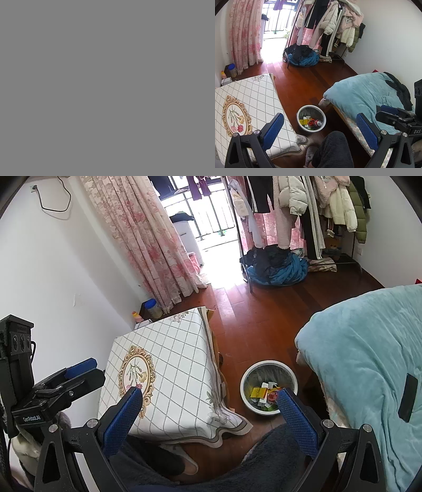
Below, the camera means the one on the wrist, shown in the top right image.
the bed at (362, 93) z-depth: 63.6 cm
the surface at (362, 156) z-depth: 69.0 cm
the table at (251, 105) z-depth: 40.6 cm
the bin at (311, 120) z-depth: 76.2 cm
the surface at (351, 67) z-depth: 210.6 cm
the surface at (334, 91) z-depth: 64.4 cm
